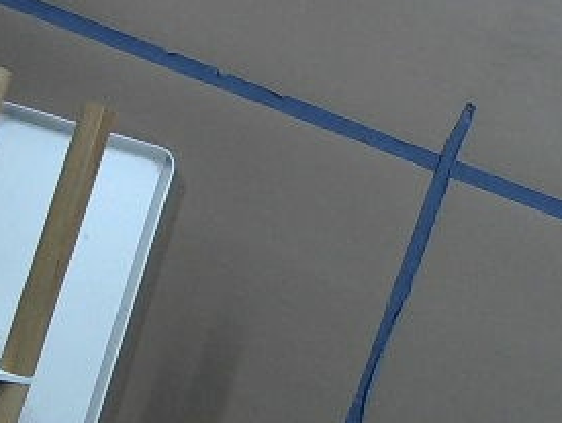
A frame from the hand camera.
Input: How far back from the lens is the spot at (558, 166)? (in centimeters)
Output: 53.1 centimeters
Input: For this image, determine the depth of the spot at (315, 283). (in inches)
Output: 20.4 inches
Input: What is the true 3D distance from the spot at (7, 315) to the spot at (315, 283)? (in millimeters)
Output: 166 millimeters
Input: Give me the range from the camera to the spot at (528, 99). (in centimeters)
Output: 53.3 centimeters
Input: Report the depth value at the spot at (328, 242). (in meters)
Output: 0.520 meters
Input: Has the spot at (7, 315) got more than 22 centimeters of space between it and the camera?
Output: yes
